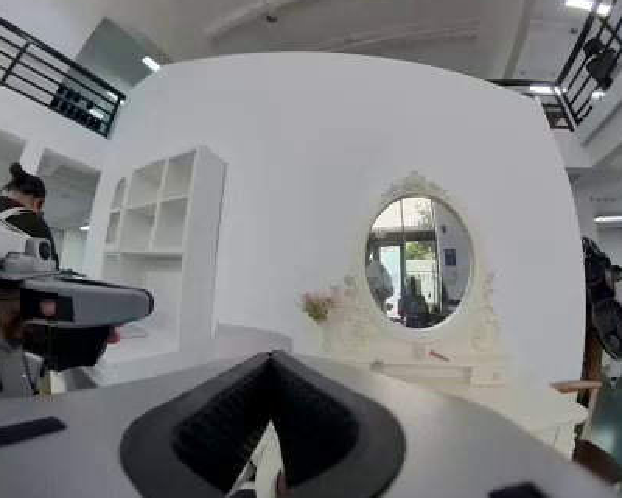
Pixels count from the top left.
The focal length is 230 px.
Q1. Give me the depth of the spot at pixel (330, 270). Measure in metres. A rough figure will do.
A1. I'd estimate 1.10 m.

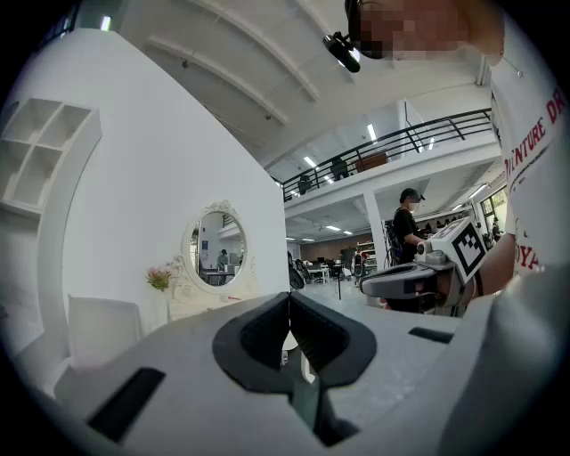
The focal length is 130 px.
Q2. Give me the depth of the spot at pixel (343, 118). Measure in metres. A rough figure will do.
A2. I'd estimate 3.33 m.

